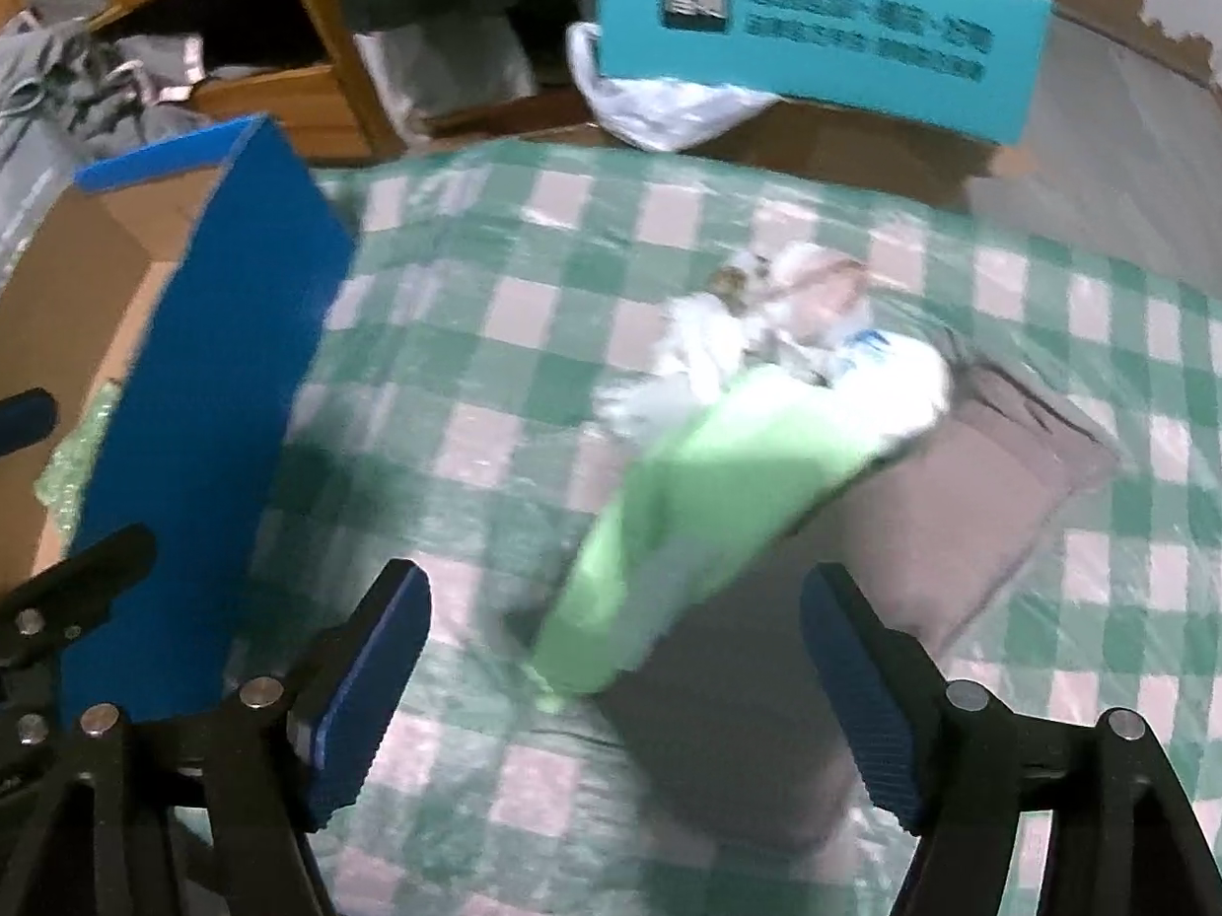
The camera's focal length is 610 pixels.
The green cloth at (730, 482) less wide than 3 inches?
Yes.
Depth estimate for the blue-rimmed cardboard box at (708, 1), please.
The camera's distance to the blue-rimmed cardboard box at (708, 1) comes out to 14.3 inches.
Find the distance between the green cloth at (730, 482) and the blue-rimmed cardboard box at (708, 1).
Going straight from the green cloth at (730, 482) to the blue-rimmed cardboard box at (708, 1) covers 14.1 inches.
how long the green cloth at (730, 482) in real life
At full length, the green cloth at (730, 482) measures close to 6.2 inches.
